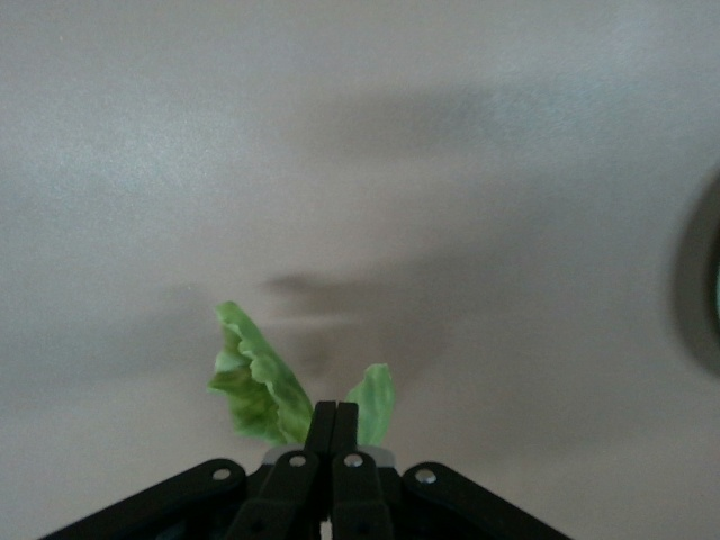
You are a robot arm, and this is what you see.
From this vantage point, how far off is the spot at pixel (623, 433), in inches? Approximately 13 inches.
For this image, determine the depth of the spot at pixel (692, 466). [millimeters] Its depth is about 339 millimeters.
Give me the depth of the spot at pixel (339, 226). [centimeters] 26 centimeters or so.
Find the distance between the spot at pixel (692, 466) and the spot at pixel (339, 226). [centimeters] It's about 34 centimeters.
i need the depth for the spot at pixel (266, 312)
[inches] About 11 inches from the camera.
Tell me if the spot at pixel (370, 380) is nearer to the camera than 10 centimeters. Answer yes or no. No
